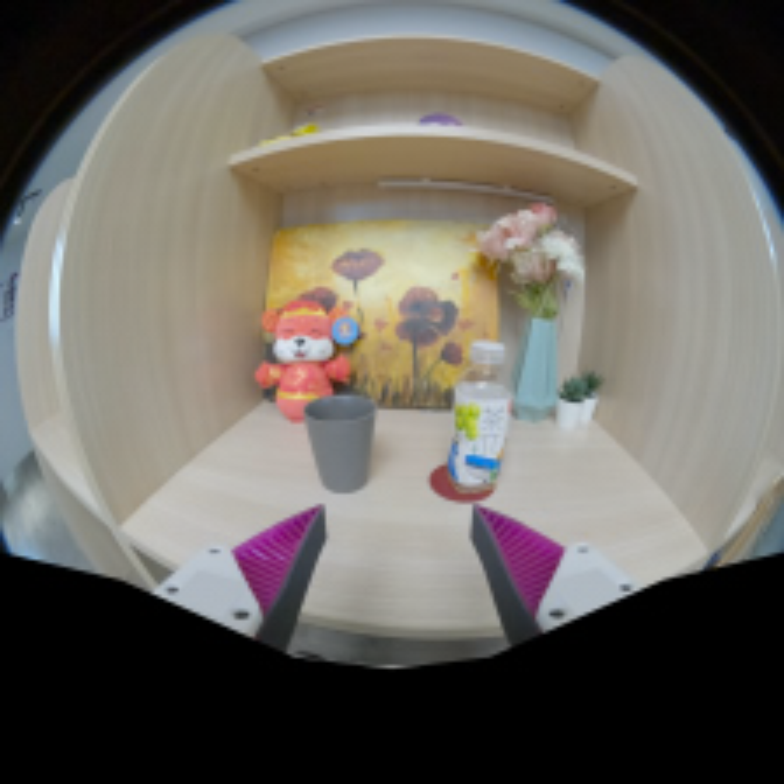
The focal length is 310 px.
Input: How wide is the dark grey cup, for grasping purposes? In centimeters, please. Tell me briefly.
Output: I'd say 6.3 cm.
Input: Could you figure out which of the flower painting at x=418, y=292 and the dark grey cup is farther away? Tell me briefly.
Output: The more distant is the flower painting.
Input: Next: overall length of the dark grey cup. In centimeters, please. Tell me briefly.
Output: It's about 12.2 cm long.
Input: I want to know how far the small potted plant at x=572, y=390 is from the camera. In centimeters, please. Tell me briefly.
Output: About 51.9 cm.
Input: How far from the camera would you say the round dark red coaster is? In centimeters, please. Tell me briefly.
Output: About 37.8 cm.
